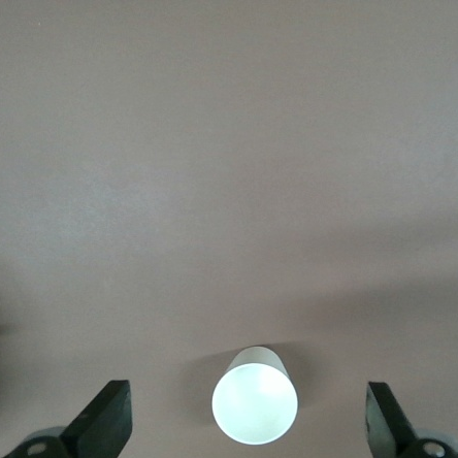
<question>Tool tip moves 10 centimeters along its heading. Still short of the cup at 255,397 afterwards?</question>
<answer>Yes.</answer>
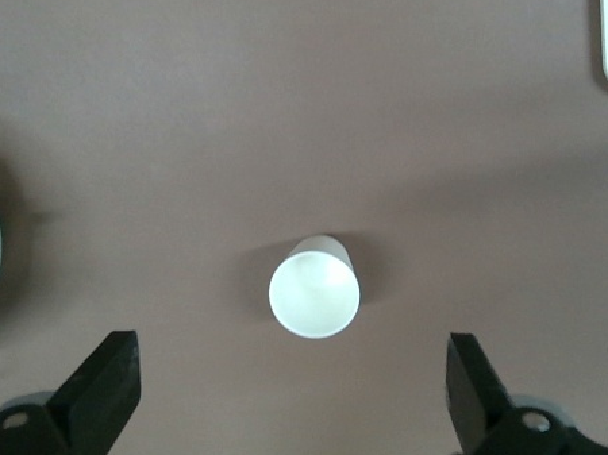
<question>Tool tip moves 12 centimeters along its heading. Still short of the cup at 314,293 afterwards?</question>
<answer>Yes.</answer>
